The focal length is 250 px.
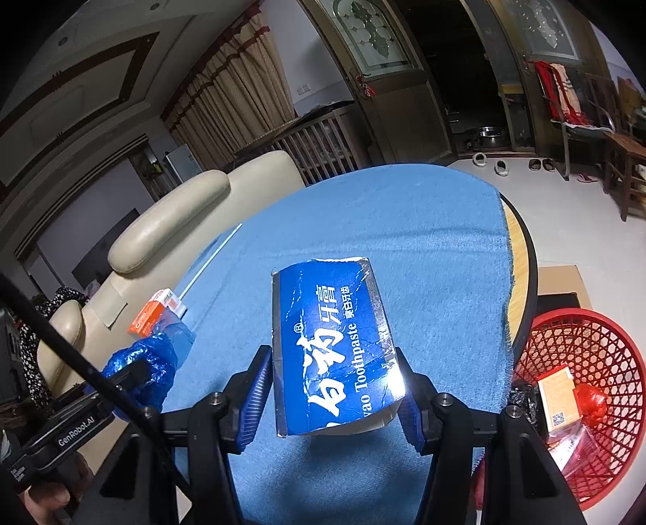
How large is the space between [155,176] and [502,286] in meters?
5.10

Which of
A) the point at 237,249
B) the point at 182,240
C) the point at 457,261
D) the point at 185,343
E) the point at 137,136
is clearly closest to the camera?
the point at 185,343

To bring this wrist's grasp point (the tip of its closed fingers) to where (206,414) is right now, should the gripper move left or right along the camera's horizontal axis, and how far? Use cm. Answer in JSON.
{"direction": "left", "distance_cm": 3.9}

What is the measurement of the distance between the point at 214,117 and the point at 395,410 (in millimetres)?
4239

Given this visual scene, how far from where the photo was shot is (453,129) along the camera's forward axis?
2.04m

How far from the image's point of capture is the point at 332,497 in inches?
5.64

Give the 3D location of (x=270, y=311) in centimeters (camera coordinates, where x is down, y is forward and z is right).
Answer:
(4.2, 36.8, -8.5)

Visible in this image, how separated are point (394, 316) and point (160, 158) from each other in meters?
5.10

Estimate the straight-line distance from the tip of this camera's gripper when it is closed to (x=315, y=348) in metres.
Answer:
0.03

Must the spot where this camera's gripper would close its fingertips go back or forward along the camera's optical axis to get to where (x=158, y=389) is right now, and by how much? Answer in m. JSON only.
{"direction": "forward", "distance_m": 0.033}

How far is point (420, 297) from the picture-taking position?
26.6 centimetres

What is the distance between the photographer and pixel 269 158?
38.86 inches

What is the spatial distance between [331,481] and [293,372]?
0.449 ft

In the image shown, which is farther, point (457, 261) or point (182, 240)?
point (182, 240)

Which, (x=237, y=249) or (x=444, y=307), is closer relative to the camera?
(x=444, y=307)

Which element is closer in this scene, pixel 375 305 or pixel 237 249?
pixel 375 305

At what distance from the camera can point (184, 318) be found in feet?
1.62

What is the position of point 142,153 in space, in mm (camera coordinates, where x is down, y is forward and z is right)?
(-2424, 3154, -3403)

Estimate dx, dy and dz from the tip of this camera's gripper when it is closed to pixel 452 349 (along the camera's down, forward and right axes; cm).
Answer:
(2.3, 7.3, 11.4)

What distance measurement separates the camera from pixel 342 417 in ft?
0.28

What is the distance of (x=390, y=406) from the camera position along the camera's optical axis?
0.09 metres

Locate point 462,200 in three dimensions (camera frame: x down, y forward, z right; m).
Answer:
(-0.148, 0.374, 0.239)

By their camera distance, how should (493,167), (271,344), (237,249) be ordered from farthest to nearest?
(493,167)
(237,249)
(271,344)

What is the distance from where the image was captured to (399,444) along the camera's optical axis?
16.0cm

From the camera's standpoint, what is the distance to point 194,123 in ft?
10.19

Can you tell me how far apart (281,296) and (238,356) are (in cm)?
24.3

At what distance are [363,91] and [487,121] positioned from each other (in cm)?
150.8
